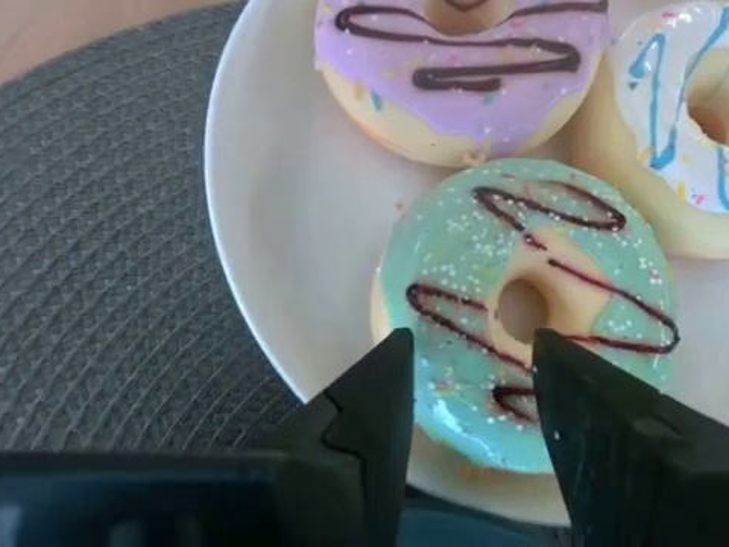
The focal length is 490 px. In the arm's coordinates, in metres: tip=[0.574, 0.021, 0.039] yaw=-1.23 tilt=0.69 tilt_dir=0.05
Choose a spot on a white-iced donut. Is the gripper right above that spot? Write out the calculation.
White-iced donut: at (722, 113)
Spot straight below the gripper: (464, 357)
Error right in the picture ≈ 0.088 m
Error up in the picture ≈ 0.079 m
Picture right, in the arm's axes = (cos(yaw), sin(yaw)) = (cos(-1.23), sin(-1.23)) = (0.334, -0.942)
Picture up, in the arm's axes = (-sin(yaw), cos(yaw)) = (0.942, 0.334)
Move = error right × picture right + error up × picture up = 0.088 × (0.334, -0.942) + 0.079 × (0.942, 0.334) = (0.104, -0.057) m
New position = tip + move = (0.574, 0.021) + (0.104, -0.057) = (0.678, -0.036) m
Distance to move = √(0.104² + (-0.057)²) = 0.119 m
Lined up (within 0.02 m)? 0.119 ≥ 0.02, so no
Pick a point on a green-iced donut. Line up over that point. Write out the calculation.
Green-iced donut: at (530, 304)
Spot straight below the gripper: (464, 357)
Error right in the picture ≈ 0.021 m
Error up in the picture ≈ 0.015 m
Picture right, in the arm's axes = (cos(yaw), sin(yaw)) = (cos(-1.23), sin(-1.23)) = (0.334, -0.942)
Picture up, in the arm's axes = (-sin(yaw), cos(yaw)) = (0.942, 0.334)
Move = error right × picture right + error up × picture up = 0.021 × (0.334, -0.942) + 0.015 × (0.942, 0.334) = (0.021, -0.015) m
New position = tip + move = (0.574, 0.021) + (0.021, -0.015) = (0.595, 0.006) m
Distance to move = √(0.021² + (-0.015)²) = 0.026 m
Lined up already (within 0.02 m)? 0.026 ≥ 0.02, so no
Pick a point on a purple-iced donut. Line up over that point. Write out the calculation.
Purple-iced donut: at (454, 69)
Spot straight below the gripper: (464, 357)
Error right in the picture ≈ -0.002 m
Error up in the picture ≈ 0.072 m
Picture right, in the arm's axes = (cos(yaw), sin(yaw)) = (cos(-1.23), sin(-1.23)) = (0.334, -0.942)
Picture up, in the arm's axes = (-sin(yaw), cos(yaw)) = (0.942, 0.334)
Move = error right × picture right + error up × picture up = -0.002 × (0.334, -0.942) + 0.072 × (0.942, 0.334) = (0.067, 0.026) m
New position = tip + move = (0.574, 0.021) + (0.067, 0.026) = (0.641, 0.047) m
Distance to move = √(0.067² + 0.026²) = 0.072 m
Lined up already (within 0.02 m)? 0.072 ≥ 0.02, so no
